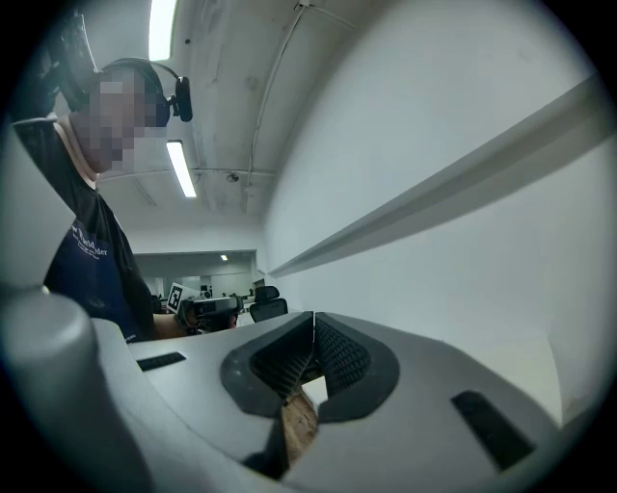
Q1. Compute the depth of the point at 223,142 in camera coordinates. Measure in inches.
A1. Approximately 70.8 inches.

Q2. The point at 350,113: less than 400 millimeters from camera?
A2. No.

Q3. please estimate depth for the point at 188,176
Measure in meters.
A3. The point at 188,176 sits about 1.650 meters away.

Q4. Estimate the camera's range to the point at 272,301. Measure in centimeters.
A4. Maybe 170.2 centimeters.

